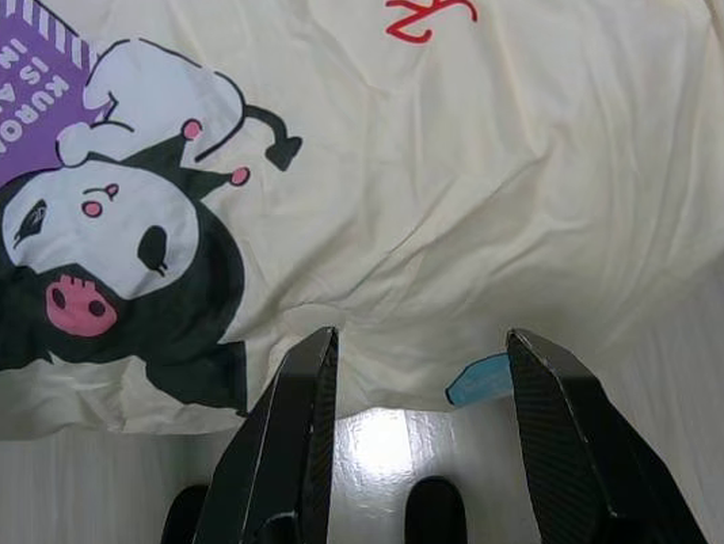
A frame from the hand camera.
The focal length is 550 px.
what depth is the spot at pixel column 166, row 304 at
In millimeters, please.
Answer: 294 mm.
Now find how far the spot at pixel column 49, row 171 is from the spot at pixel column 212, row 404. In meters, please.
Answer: 0.162 m.
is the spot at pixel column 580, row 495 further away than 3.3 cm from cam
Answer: Yep.
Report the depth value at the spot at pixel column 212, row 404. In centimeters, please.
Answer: 35.3 cm.
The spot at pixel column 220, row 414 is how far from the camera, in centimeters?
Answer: 37.0 cm.
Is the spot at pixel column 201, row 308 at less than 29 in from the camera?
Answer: Yep.
